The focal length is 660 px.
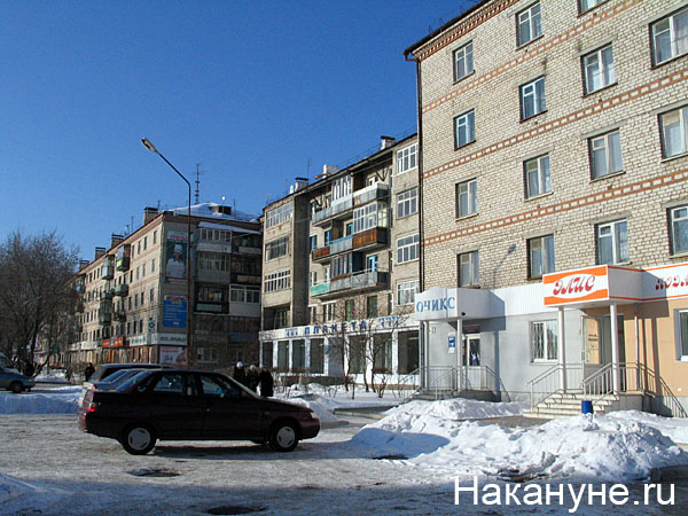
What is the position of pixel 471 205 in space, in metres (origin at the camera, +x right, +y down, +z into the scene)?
(5.24, -2.14, 27.02)

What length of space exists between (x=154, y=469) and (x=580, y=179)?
56.8ft

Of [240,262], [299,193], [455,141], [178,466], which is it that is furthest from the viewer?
[240,262]

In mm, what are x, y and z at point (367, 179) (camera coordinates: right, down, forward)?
(1742, -5820, 48812)

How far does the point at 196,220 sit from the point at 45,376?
25.8 m

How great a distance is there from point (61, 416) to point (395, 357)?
75.5 ft

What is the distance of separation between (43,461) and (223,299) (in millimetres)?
55113

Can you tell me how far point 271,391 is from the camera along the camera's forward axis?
65.8 ft

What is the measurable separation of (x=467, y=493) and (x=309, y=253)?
1862 inches

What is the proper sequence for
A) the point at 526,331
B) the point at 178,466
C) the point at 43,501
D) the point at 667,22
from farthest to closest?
the point at 526,331 → the point at 667,22 → the point at 178,466 → the point at 43,501

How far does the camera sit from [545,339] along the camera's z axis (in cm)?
2289

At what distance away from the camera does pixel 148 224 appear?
7106cm

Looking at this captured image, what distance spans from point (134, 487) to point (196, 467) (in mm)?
1935

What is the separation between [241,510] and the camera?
24.5 feet

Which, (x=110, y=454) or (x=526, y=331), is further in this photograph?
(x=526, y=331)

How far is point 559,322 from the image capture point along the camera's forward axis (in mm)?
21703

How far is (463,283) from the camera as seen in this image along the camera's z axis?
89.1 ft

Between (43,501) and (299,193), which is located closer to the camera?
(43,501)

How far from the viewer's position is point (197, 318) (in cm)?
6369

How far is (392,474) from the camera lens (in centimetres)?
1019

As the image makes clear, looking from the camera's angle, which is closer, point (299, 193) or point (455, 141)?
point (455, 141)

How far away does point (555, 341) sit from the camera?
73.9 ft

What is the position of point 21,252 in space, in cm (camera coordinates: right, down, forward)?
(-2298, -37, 4691)
